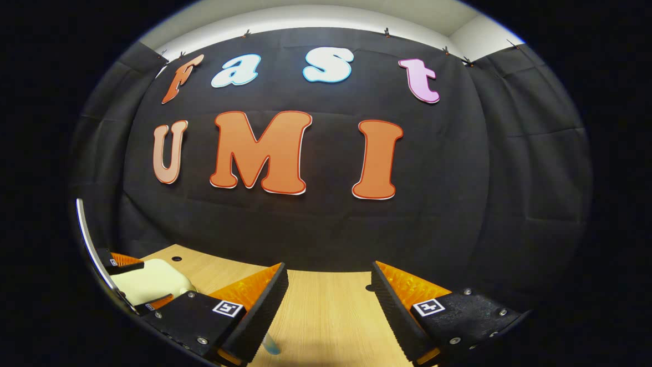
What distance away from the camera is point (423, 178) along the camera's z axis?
0.596m

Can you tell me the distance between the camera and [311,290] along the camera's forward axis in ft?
1.783

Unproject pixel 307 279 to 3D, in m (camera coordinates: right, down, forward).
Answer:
(-0.075, 0.434, 0.614)

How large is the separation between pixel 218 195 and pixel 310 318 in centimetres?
58.0

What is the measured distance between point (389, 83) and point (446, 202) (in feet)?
1.926

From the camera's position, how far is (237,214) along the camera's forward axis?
0.600 metres

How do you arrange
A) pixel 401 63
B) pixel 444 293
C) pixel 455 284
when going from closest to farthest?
pixel 444 293
pixel 401 63
pixel 455 284

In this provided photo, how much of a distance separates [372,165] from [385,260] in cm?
45.3

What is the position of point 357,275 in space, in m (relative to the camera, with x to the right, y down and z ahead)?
(0.135, 0.443, 0.655)

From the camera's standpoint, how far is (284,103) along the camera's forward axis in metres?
0.560

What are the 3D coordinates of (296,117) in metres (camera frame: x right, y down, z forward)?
(-0.100, -0.250, 0.558)

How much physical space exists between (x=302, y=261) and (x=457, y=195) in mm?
716

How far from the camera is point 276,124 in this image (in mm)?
557

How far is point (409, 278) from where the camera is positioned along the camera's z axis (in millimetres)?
103

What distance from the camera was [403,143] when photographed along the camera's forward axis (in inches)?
22.80

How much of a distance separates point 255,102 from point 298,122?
200mm

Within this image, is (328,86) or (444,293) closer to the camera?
(444,293)

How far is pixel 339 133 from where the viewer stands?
0.568 metres

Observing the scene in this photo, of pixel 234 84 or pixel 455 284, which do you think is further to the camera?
pixel 455 284

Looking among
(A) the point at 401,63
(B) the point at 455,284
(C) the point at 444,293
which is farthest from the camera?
(B) the point at 455,284

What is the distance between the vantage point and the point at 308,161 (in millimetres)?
574

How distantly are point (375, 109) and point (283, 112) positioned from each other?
0.320m
